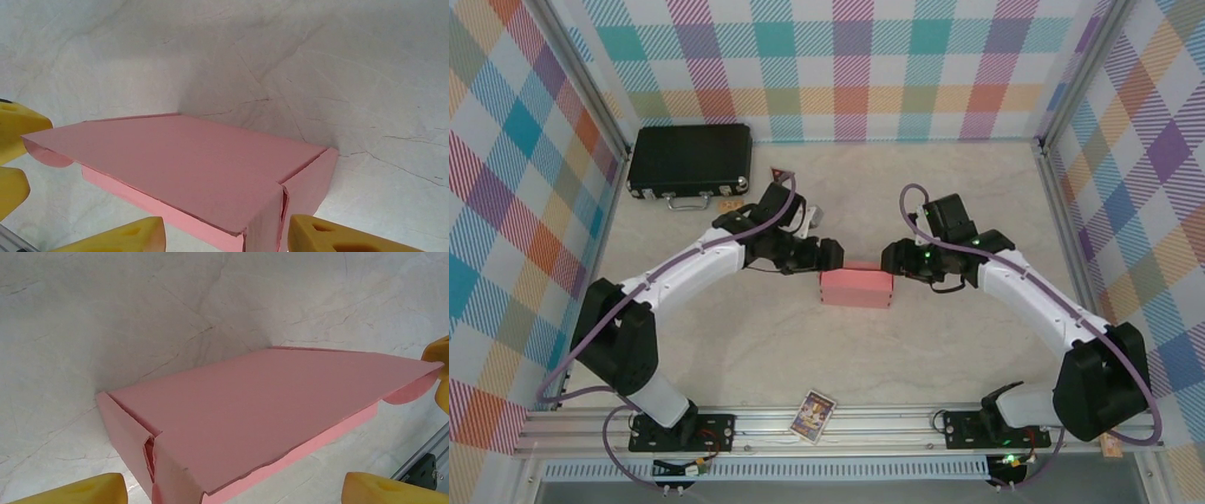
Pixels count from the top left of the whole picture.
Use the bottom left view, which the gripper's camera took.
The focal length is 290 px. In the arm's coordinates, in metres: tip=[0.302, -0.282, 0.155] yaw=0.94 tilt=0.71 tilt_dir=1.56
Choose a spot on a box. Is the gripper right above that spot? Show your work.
Box: at (250, 415)
Spot straight below the gripper: (122, 420)
Error right in the image ≈ 0.022 m
Error up in the image ≈ 0.019 m
Image right, in the arm's axes = (cos(yaw), sin(yaw)) = (cos(0.94), sin(0.94)) = (0.590, 0.808)
Image up, in the arm's axes = (-sin(yaw), cos(yaw)) = (-0.808, 0.590)
Move = error right · image right + error up · image up = 0.022 · (0.590, 0.808) + 0.019 · (-0.808, 0.590) = (-0.002, 0.029) m
Goal = tip + move = (0.302, -0.282) + (-0.002, 0.029) = (0.300, -0.253) m
Distance to move = √((-0.002)² + 0.029²) = 0.029 m
Lined up (within 0.02 m)? 0.029 ≥ 0.02, so no
